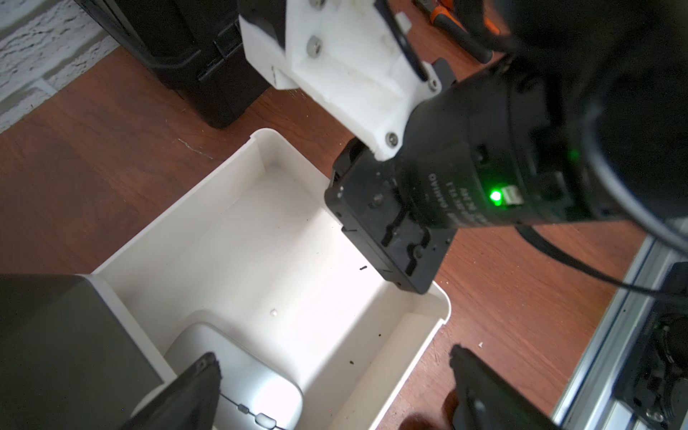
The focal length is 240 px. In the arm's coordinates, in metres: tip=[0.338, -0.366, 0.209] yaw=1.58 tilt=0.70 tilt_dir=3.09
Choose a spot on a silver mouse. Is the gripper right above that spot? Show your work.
Silver mouse: pixel (253, 387)
Where the gripper would land: (329, 307)
Offset right in the image ≈ -0.077 m
Offset up in the image ≈ -0.068 m
Image right, in the arm's axes = (cos(yaw), sin(yaw)) = (cos(1.58), sin(1.58)) = (-0.009, 1.000)
Image up, in the arm's axes = (-sin(yaw), cos(yaw)) = (-1.000, -0.009)
Move = offset right × image right + offset up × image up = -0.077 × (-0.009, 1.000) + (-0.068) × (-1.000, -0.009) = (0.069, -0.076) m
New position = tip + move = (0.338, -0.366) + (0.069, -0.076) = (0.407, -0.442) m
Length of the move = √(0.069² + (-0.076)²) = 0.103 m
Lined up (within 0.02 m)? 0.103 ≥ 0.02, so no
